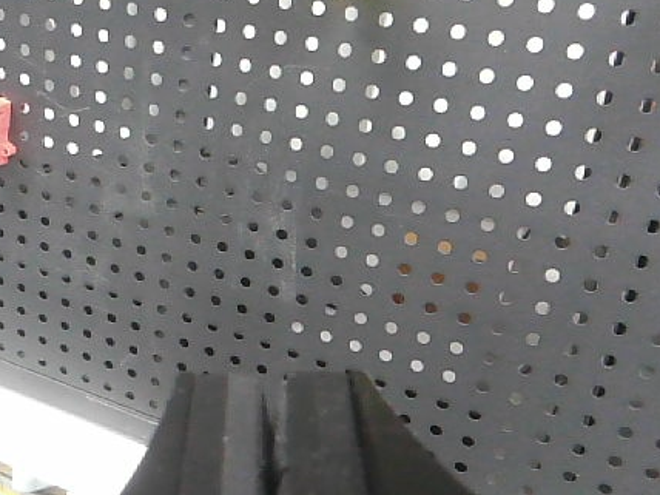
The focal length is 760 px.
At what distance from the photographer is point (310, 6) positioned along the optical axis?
34.0cm

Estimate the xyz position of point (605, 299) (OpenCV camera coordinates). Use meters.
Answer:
(0.118, 0.022, 0.342)

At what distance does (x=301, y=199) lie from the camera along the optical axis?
1.222 feet

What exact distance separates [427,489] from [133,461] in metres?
0.402

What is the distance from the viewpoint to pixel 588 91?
316 mm

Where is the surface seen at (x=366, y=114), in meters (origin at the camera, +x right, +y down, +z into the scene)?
(0.016, -0.061, 0.349)

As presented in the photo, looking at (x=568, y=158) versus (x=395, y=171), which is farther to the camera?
(x=395, y=171)

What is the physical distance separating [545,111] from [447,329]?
0.365 ft

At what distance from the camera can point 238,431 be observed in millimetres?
95

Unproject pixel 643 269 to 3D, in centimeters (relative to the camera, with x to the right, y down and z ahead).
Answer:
(13.1, 0.9, 33.3)

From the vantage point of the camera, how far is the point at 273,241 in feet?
1.262

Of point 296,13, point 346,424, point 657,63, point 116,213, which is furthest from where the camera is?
point 116,213

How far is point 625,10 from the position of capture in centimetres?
30.2

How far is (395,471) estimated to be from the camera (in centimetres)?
8.6

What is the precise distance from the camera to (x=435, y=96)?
0.336 metres

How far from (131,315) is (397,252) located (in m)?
0.161

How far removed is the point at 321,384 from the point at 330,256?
10.80 inches

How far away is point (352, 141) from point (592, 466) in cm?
18.8

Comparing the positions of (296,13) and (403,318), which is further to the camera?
(403,318)

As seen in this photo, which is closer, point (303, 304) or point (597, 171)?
point (597, 171)

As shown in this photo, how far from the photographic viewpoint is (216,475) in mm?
86

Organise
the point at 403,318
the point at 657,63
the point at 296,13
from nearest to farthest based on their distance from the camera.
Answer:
the point at 657,63 < the point at 296,13 < the point at 403,318

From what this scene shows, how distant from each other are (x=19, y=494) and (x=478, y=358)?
142.5 centimetres
